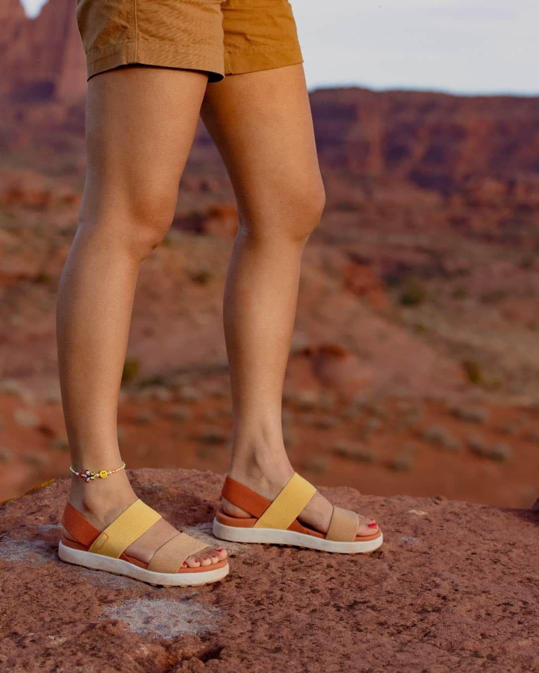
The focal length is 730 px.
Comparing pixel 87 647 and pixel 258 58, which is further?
pixel 258 58

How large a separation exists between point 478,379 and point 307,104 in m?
13.9

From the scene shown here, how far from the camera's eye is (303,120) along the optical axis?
1.79 metres

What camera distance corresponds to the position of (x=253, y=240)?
5.99 feet

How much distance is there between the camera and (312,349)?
13359 millimetres

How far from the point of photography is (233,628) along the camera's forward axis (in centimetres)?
143

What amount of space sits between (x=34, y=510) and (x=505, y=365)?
16.9m

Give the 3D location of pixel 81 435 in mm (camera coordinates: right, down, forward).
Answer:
(-415, 219, 1607)

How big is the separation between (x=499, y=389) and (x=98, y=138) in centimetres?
1431

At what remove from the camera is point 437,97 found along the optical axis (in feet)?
207

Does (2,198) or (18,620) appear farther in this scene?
(2,198)

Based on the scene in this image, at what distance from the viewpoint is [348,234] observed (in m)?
37.7

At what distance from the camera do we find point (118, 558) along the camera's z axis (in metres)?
1.62

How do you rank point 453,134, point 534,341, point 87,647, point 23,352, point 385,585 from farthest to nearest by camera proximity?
point 453,134 > point 534,341 > point 23,352 > point 385,585 > point 87,647

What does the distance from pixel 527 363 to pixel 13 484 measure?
550 inches

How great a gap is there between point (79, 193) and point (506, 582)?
105 feet

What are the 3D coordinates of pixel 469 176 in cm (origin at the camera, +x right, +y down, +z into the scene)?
(1488, -1188, 5406)

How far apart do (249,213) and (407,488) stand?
7.31 m

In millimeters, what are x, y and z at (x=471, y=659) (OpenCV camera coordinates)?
(375, 600, 1351)

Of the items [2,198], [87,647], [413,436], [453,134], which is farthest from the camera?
[453,134]

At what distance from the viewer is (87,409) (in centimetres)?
158

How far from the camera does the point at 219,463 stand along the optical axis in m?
8.82
